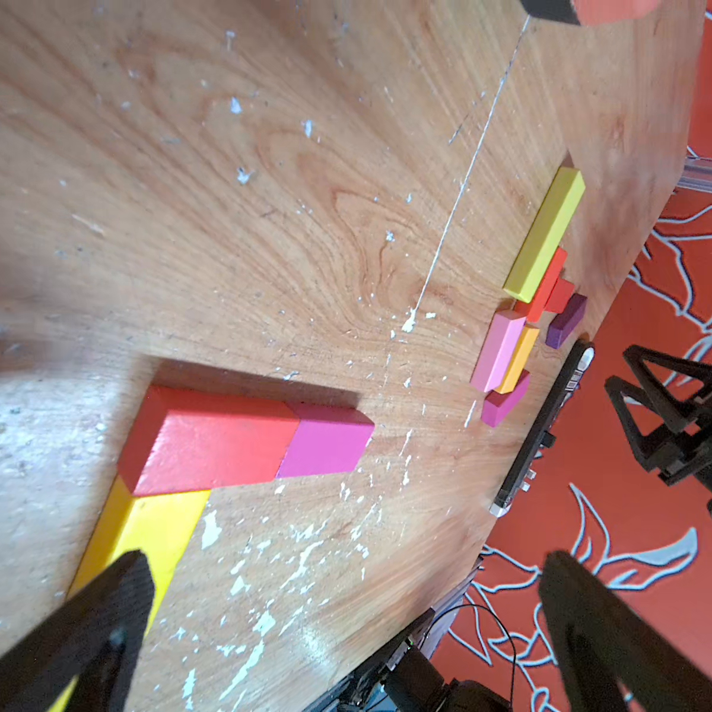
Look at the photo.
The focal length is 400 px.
How wide is the red block at [204, 441] where the fingers would close on it? Answer: 1.3 inches or so.
Compute the real length of the red block at [204, 441]. Answer: My estimate is 2.4 inches.
Is the red block at [204, 441] nearer the camera than the yellow block at [568, 186], or is it the reverse? Answer: That would be the red block.
Find the depth of the magenta rectangular block at [509, 322]. Answer: Somewhere near 11.8 inches.
Between the yellow block at [568, 186] and the red block at [204, 441], how far is it? Answer: Just about 11.1 inches.
